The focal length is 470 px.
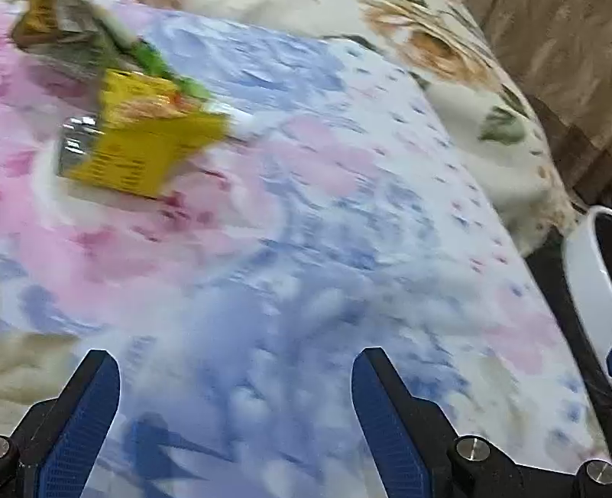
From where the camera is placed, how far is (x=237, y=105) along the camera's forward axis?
0.890ft

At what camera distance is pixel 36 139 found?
0.191 meters

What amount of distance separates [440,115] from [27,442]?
463 millimetres

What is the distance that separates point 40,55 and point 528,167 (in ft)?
1.567

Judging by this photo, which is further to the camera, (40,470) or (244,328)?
(244,328)

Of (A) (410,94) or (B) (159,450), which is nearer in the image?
(B) (159,450)

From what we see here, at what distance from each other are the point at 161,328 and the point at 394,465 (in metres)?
0.102

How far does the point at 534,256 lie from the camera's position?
1.077 ft

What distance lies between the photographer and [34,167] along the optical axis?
0.180 metres

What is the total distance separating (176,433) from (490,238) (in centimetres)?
23.1

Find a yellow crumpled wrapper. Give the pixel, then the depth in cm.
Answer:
(144, 134), 16.8 cm

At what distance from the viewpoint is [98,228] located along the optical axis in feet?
0.578

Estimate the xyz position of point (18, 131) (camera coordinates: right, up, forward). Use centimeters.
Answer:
(-13.5, 5.6, 18.9)

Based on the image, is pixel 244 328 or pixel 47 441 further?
pixel 244 328

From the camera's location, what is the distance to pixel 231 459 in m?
0.140

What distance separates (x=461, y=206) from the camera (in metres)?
0.298

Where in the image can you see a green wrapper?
(92, 34)

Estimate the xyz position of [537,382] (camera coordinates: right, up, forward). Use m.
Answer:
(0.126, -0.070, 0.224)

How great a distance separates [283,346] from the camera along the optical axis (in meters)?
0.176
